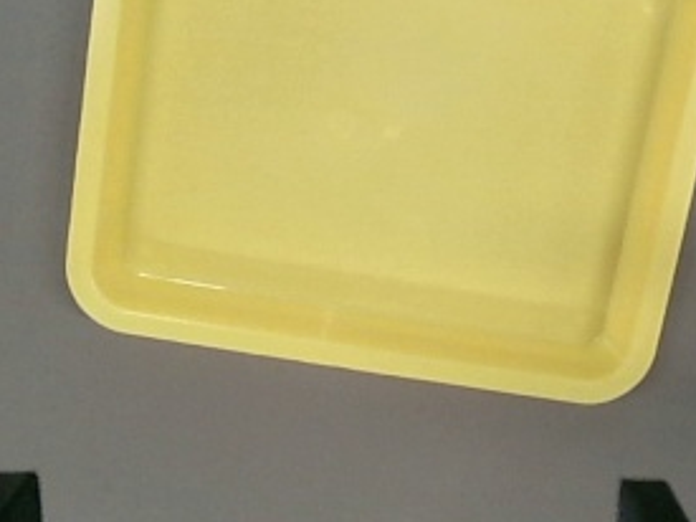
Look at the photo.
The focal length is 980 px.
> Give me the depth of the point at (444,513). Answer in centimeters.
61.7 centimeters.
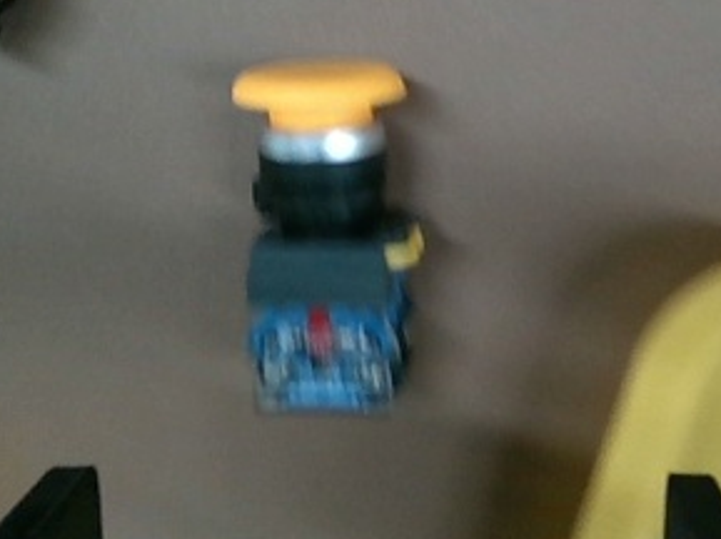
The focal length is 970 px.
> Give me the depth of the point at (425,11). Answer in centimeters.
23.0 centimeters.
